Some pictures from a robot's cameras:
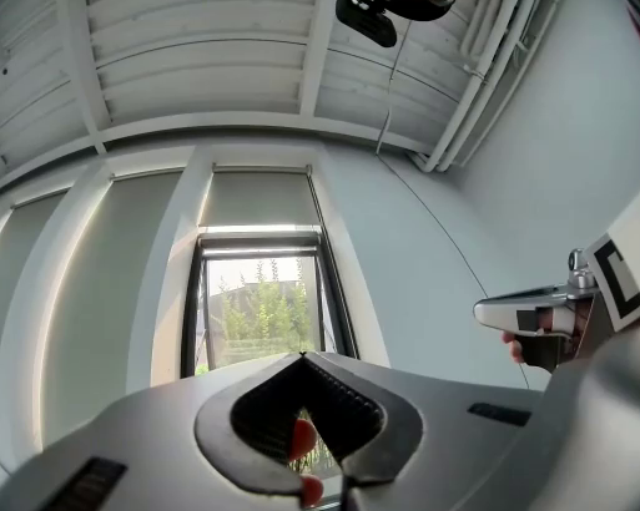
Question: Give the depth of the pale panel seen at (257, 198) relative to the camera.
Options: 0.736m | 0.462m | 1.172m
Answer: 1.172m

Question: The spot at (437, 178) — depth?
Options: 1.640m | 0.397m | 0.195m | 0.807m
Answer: 1.640m

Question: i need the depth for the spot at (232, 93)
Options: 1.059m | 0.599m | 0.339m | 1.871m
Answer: 1.059m

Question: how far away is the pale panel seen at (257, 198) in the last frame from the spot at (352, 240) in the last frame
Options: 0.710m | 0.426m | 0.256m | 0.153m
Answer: 0.710m

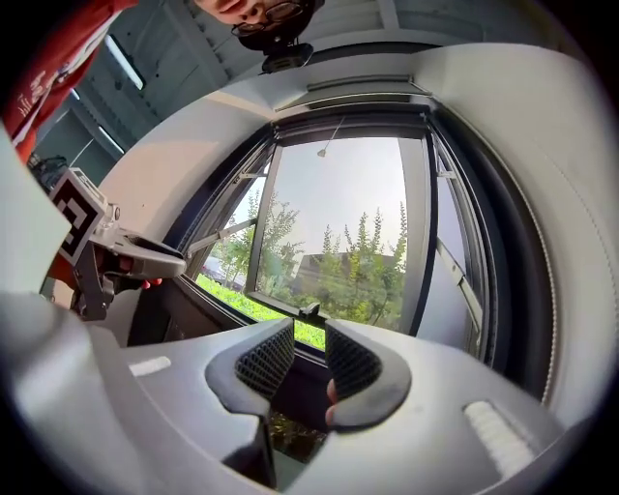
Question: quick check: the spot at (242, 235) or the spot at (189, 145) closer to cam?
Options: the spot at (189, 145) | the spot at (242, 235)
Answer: the spot at (189, 145)

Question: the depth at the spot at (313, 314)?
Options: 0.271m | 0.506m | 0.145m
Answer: 0.506m

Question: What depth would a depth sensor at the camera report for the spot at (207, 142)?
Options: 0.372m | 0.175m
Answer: 0.372m

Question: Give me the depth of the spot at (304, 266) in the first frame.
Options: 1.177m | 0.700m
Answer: 1.177m

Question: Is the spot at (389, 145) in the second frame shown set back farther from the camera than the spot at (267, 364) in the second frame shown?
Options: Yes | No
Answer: Yes

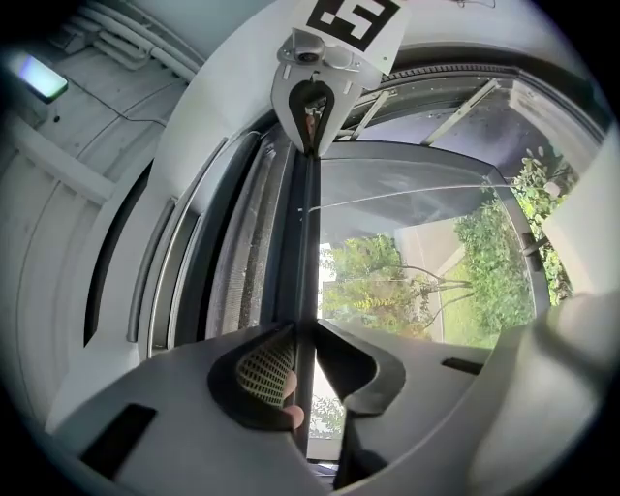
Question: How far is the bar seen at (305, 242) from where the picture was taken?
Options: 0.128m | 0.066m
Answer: 0.128m

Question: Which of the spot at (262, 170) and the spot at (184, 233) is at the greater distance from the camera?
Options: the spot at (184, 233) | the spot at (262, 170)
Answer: the spot at (184, 233)

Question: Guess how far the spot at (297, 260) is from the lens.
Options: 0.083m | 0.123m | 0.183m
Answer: 0.123m

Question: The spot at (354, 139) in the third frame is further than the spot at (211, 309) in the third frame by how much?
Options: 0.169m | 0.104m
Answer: 0.169m

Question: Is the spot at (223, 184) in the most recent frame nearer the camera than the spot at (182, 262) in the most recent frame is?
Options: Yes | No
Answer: Yes

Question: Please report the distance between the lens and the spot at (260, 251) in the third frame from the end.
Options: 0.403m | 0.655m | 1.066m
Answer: 1.066m

